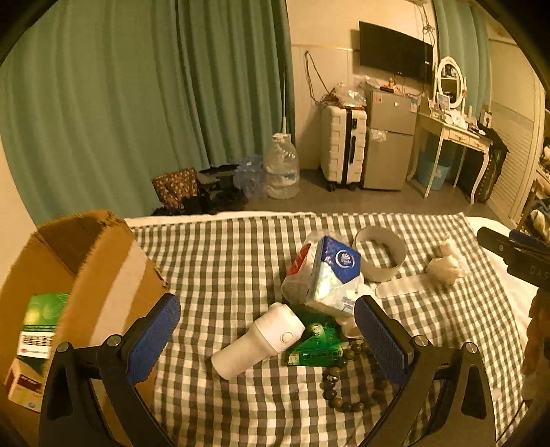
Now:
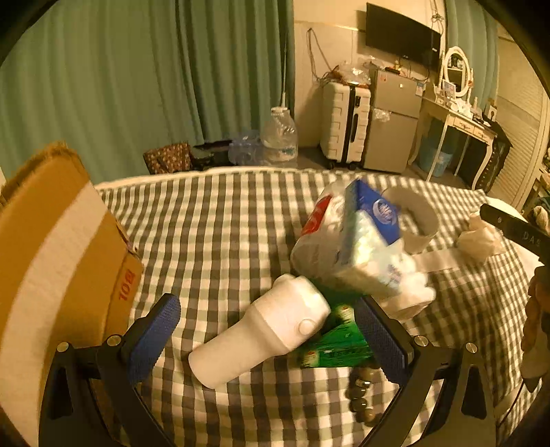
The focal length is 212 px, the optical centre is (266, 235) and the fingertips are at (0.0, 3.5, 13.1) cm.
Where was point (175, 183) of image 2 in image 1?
[192, 227]
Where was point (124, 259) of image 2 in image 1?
[160, 292]
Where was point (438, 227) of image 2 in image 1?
[408, 256]
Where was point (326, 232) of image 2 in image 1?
[306, 271]
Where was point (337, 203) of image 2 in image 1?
[315, 248]
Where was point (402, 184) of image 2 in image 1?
[379, 220]
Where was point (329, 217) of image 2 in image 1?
[310, 259]
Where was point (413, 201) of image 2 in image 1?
[386, 236]
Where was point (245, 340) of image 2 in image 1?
[249, 347]
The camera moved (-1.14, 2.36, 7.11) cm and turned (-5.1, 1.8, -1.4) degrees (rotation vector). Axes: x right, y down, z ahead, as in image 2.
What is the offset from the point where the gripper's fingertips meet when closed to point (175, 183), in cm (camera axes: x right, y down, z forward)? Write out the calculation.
Same point in image 1: (192, 227)
Lens distortion: too large to triangulate
Estimated depth ≈ 26.0 cm
Right of the camera ≈ -12.1 cm
Down from the camera ≈ -6.9 cm
Offset = (right, down, depth) - fingertips = (-12.1, -6.9, 26.0) - (0.0, 3.5, 13.1) = (-12.1, -10.4, 12.9) cm
If I closed now, would that point be between the fingertips? no
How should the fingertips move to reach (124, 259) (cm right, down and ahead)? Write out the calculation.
Same point in image 1: (160, 292)
Lens distortion: too large to triangulate
Estimated depth ≈ 15.1 cm
Right of the camera ≈ -12.2 cm
Down from the camera ≈ 2.1 cm
Offset = (right, down, depth) - fingertips = (-12.2, 2.1, 15.1) - (0.0, 3.5, 13.1) = (-12.2, -1.4, 2.0) cm
If I closed now, would that point be between the fingertips? no
